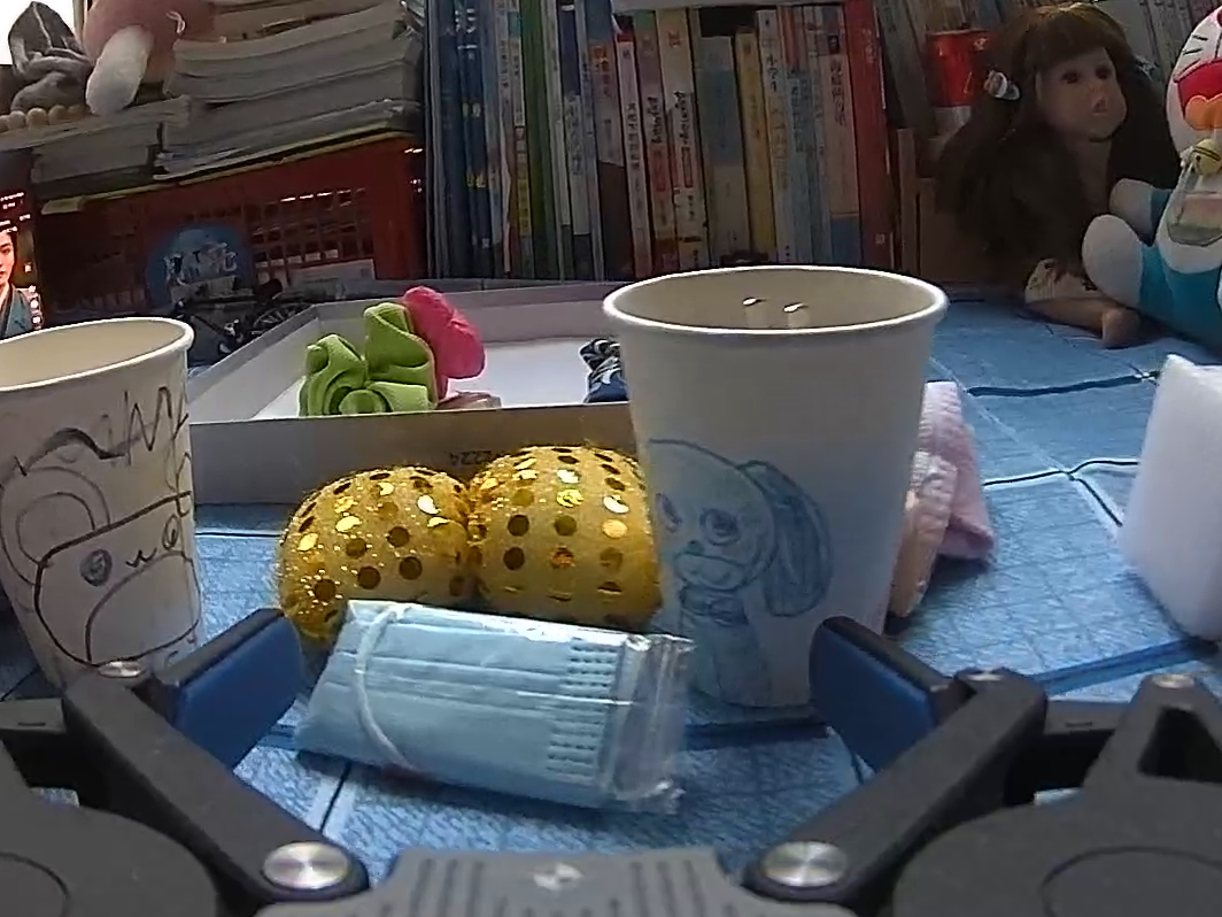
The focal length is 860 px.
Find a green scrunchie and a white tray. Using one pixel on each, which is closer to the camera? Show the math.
Green scrunchie: pixel (394, 379), depth ≈ 34.9 cm
White tray: pixel (254, 452), depth ≈ 30.5 cm
Compare the depths: 30.5 < 34.9
Closer: white tray
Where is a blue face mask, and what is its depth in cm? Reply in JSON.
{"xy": [547, 711], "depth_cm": 16.3}
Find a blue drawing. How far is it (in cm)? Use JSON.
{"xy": [732, 530], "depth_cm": 17.2}
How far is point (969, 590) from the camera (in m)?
0.215
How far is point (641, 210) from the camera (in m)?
0.656
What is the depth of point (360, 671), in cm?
17.6
